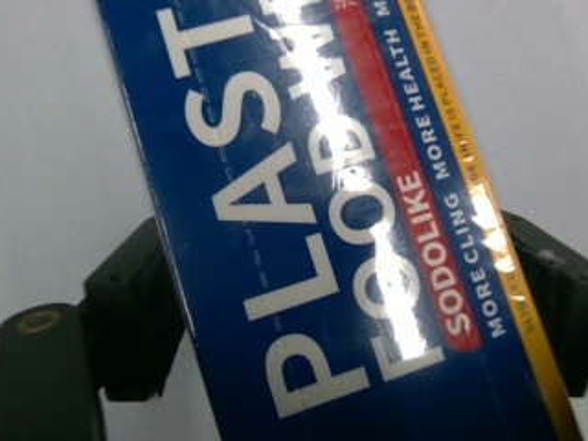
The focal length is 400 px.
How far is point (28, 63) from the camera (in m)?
0.113
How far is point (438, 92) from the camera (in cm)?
5.9
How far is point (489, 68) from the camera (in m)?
0.126
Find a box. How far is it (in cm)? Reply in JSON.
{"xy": [370, 339], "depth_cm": 5.5}
